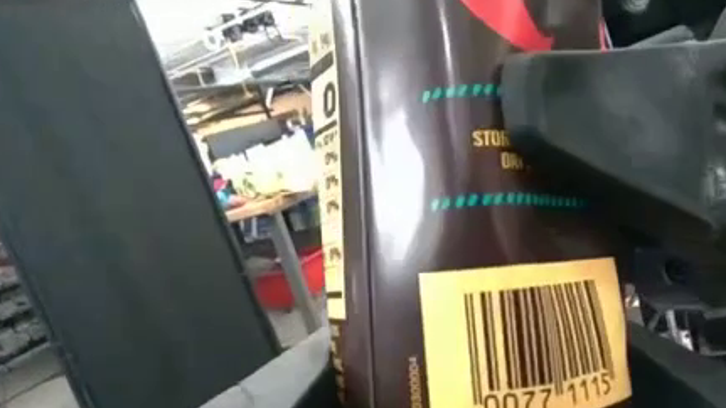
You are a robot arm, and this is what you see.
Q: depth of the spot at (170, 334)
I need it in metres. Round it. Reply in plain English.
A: Roughly 1.5 m.
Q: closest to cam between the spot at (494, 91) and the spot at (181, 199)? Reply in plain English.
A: The spot at (494, 91) is nearer the lens.
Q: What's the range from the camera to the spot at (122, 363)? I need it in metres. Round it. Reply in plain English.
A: 1.5 m or so.
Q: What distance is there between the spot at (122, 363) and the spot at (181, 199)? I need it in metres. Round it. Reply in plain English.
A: The distance is about 0.5 m.
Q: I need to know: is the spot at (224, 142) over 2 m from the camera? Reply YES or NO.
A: YES.
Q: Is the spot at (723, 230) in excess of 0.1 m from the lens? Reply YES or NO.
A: NO.
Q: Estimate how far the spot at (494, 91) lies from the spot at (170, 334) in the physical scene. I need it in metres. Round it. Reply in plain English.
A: Straight line: 1.6 m.
